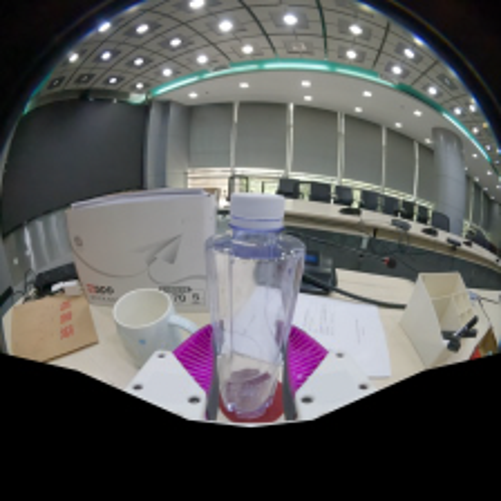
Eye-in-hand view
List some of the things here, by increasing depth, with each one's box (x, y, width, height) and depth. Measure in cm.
1. white mug: [112, 289, 87, 78]; 25.5 cm
2. white cardboard box: [67, 188, 150, 123]; 27.4 cm
3. white paper sheet: [293, 293, 98, 85]; 31.1 cm
4. black electronic device: [391, 219, 21, 14]; 131.7 cm
5. black office chair: [382, 197, 18, 18]; 403.0 cm
6. black office chair: [400, 201, 16, 18]; 407.1 cm
7. black office chair: [360, 190, 20, 20]; 408.3 cm
8. black office chair: [275, 179, 25, 20]; 428.3 cm
9. black office chair: [309, 181, 22, 23]; 429.1 cm
10. black office chair: [333, 186, 20, 20]; 429.1 cm

